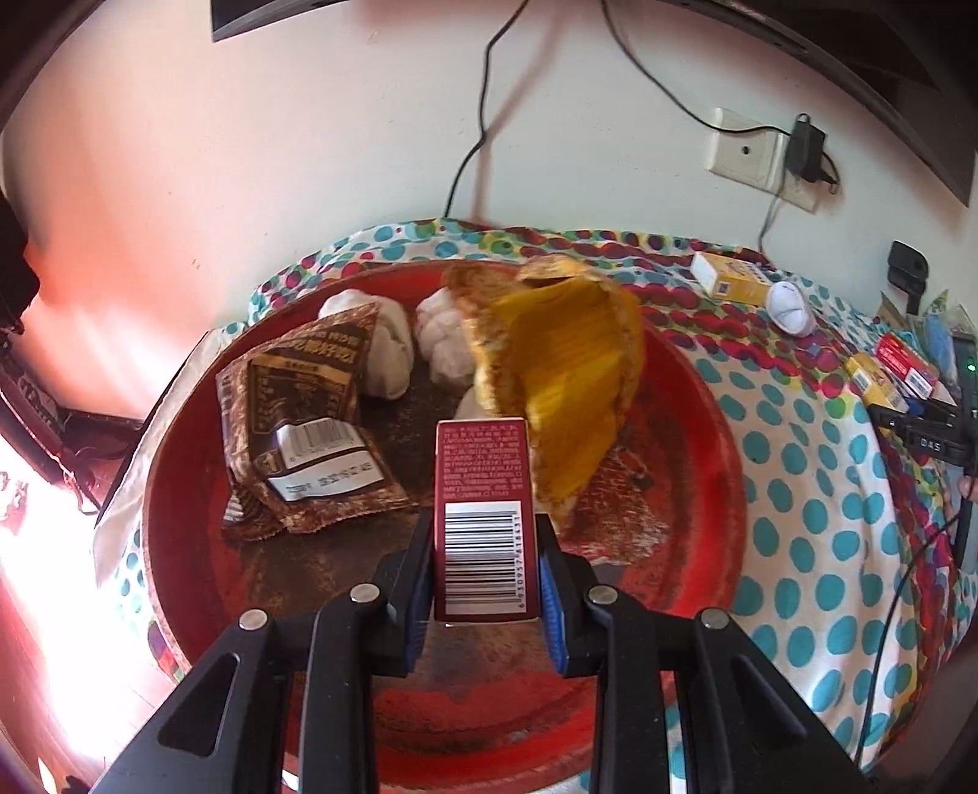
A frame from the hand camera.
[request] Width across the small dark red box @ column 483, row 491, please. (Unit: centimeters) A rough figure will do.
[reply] 3 cm
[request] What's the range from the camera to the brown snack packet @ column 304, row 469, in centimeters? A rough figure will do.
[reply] 14 cm
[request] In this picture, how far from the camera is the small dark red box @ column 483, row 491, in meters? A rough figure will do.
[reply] 0.10 m
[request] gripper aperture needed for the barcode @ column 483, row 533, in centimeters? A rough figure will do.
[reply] 2 cm
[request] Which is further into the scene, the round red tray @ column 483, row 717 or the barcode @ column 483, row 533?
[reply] The round red tray
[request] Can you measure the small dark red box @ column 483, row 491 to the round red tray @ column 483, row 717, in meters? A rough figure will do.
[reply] 0.11 m
